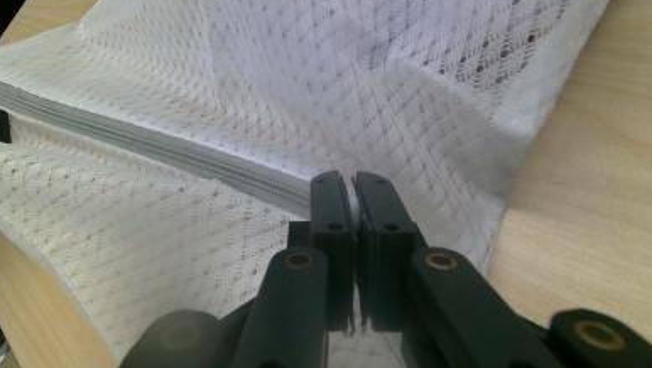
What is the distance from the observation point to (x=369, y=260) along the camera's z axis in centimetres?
7.8

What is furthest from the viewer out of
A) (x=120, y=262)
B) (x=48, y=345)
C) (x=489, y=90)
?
(x=48, y=345)

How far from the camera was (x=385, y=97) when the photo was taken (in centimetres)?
14.0

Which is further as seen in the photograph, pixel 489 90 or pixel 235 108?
pixel 235 108

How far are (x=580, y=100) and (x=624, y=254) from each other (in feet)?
0.190

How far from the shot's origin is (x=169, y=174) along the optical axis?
15.8cm

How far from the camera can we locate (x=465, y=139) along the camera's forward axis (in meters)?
0.123

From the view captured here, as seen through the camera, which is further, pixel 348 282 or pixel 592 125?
pixel 592 125

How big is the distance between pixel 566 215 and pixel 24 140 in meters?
0.245

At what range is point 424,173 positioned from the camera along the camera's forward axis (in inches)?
5.04

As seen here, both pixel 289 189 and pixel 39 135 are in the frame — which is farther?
pixel 39 135

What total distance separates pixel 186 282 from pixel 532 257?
4.99 inches

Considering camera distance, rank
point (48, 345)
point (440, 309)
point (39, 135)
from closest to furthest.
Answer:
point (440, 309), point (39, 135), point (48, 345)

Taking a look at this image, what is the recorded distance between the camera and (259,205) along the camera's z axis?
0.141 meters

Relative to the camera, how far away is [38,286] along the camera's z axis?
241 mm

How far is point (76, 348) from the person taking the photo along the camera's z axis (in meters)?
0.210

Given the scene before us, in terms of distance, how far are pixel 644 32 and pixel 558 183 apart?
6.5cm

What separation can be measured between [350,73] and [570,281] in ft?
0.362

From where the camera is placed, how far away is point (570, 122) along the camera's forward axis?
0.141m

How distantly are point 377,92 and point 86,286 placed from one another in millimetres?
140

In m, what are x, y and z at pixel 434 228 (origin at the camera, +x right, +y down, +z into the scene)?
(0.036, 0.015, 0.122)

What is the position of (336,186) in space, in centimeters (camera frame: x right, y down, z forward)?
(0.3, 0.1, 9.3)

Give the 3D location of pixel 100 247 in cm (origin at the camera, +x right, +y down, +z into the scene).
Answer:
(-9.3, 2.6, 14.8)
